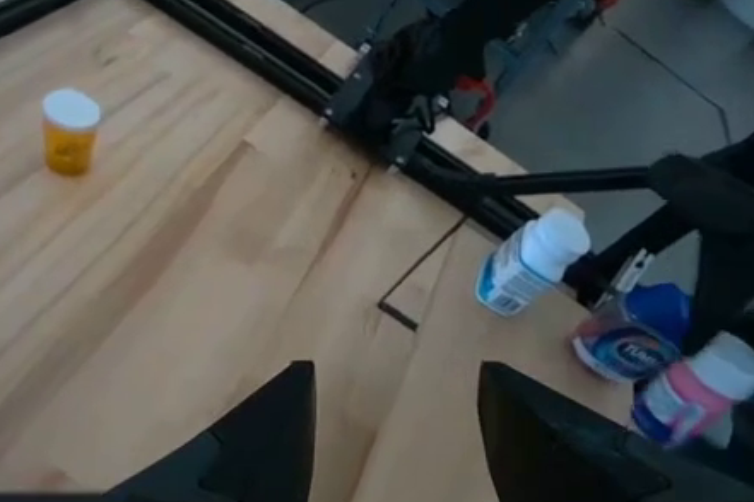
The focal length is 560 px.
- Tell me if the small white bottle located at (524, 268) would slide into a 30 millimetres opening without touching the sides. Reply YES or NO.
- NO
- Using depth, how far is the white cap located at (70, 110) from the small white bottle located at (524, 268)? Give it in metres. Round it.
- 0.40 metres
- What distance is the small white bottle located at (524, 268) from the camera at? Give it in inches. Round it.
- 16 inches
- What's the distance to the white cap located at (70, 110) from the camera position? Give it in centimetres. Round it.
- 47 centimetres
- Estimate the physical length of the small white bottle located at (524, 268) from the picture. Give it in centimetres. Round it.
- 9 centimetres
